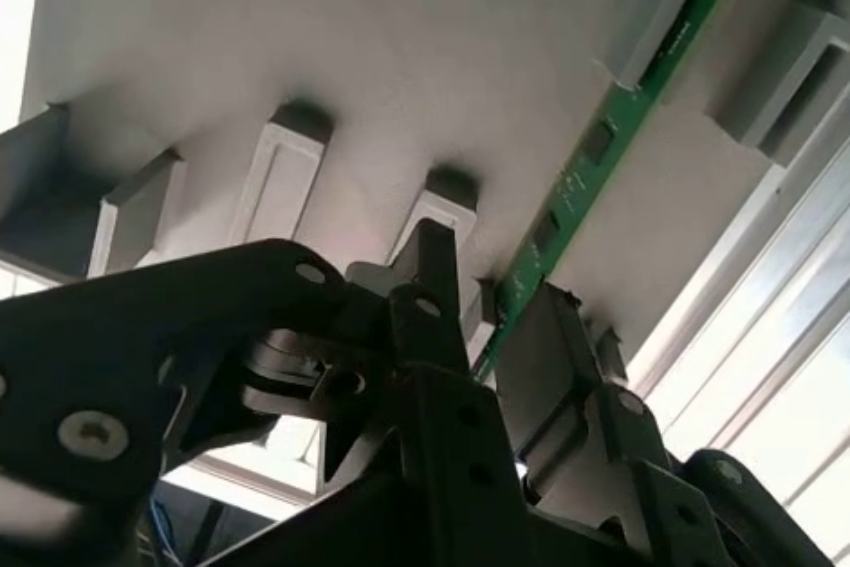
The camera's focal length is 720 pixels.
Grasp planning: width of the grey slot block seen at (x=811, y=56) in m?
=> Approx. 0.023m.
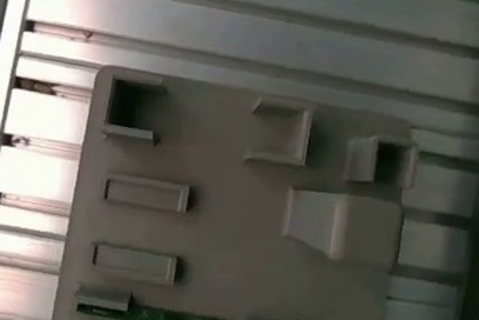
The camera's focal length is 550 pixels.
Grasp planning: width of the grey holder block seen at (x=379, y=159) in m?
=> Approx. 0.044m.
